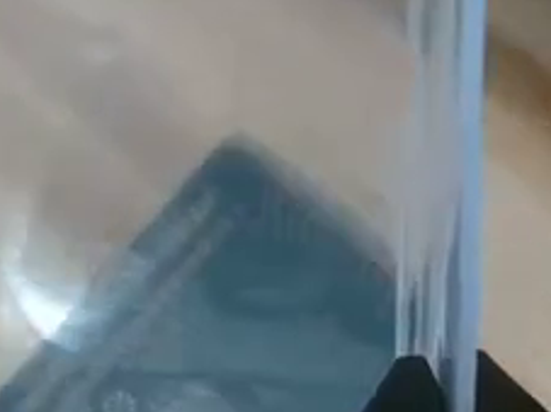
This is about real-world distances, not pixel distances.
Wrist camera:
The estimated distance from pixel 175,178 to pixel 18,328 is 0.097 metres.
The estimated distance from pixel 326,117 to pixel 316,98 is 0.011 metres.
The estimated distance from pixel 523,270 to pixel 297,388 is 0.112 metres.
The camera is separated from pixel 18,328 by 0.359 metres.
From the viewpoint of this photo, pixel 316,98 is 0.370 metres away.
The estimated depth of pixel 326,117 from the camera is 0.366 metres.
